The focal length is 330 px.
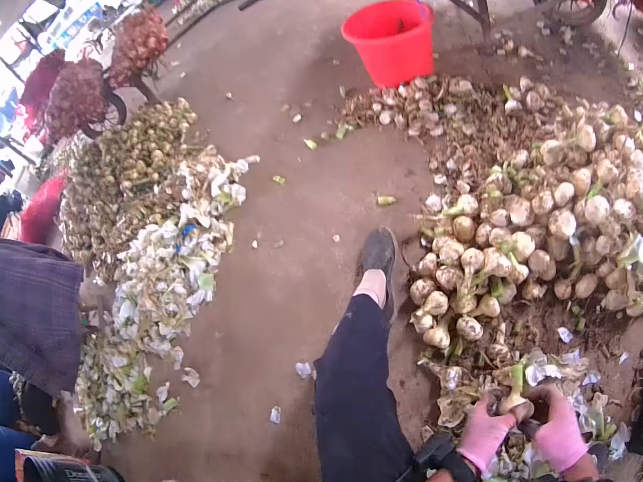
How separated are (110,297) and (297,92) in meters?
1.20

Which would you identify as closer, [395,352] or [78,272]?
[395,352]

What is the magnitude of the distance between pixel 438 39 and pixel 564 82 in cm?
56.1

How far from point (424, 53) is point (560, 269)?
0.78 m

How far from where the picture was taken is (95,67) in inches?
59.73

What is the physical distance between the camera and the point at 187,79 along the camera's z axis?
1.76m

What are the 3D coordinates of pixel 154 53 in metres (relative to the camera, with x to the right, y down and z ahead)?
(-0.891, -0.966, 1.330)

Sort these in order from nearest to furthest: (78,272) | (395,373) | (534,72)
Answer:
(395,373)
(534,72)
(78,272)

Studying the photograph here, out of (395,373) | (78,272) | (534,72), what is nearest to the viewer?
(395,373)

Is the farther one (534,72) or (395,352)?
(534,72)

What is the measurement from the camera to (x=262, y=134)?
3.935 ft

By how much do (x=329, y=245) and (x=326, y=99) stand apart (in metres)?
0.61

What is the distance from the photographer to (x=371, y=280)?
27.77 inches

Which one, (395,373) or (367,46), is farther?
(367,46)

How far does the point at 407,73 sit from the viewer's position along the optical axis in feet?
3.17

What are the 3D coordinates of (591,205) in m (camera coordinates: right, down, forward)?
(0.542, -0.066, 0.483)

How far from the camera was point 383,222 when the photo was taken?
851mm

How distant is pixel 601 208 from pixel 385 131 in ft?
2.26

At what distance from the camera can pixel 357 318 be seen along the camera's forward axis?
1.899 feet

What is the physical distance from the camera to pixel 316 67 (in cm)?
129.5

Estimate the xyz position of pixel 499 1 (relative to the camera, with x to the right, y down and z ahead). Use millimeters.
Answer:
(877, -1188, 1101)

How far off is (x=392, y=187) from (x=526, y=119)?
18.48 inches

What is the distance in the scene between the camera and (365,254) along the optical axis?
78.0cm
